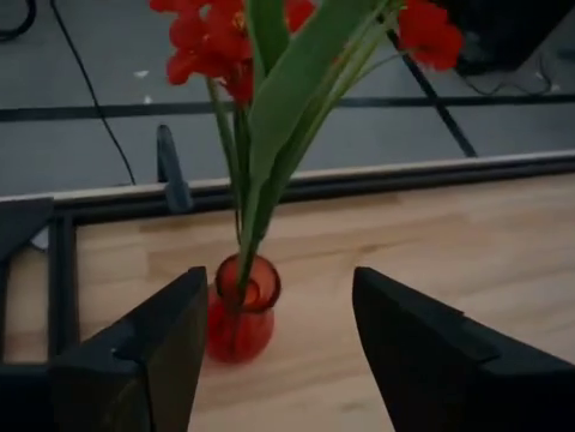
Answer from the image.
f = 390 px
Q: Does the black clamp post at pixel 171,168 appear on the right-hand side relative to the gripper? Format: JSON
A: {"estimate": false}
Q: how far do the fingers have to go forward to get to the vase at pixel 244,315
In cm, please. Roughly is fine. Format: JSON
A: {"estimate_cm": 13}
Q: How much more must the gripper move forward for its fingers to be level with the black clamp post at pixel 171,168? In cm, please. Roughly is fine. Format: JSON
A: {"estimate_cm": 27}
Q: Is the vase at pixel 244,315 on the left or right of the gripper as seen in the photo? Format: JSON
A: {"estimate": "left"}
